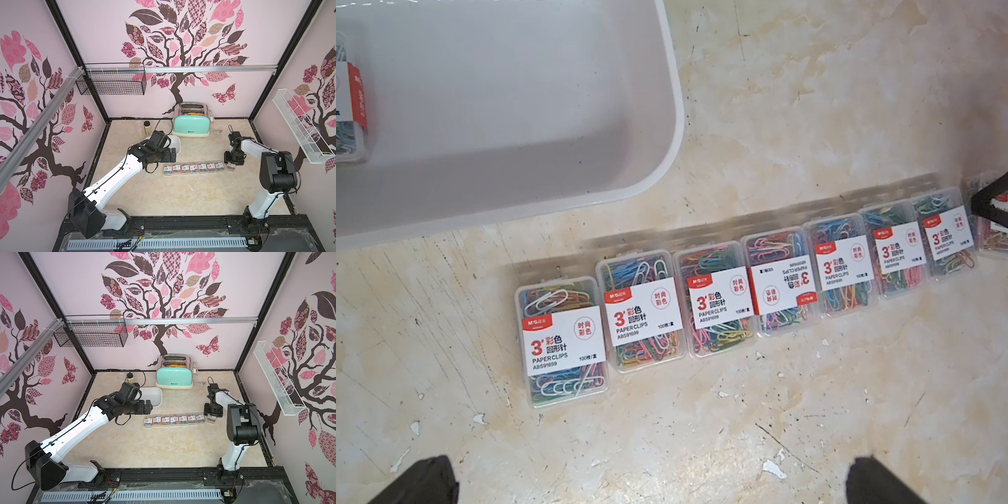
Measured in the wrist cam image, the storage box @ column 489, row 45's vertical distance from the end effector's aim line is 2.9 inches up.
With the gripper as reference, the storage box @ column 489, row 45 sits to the left.
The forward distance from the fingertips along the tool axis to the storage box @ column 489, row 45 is 9.6 inches.
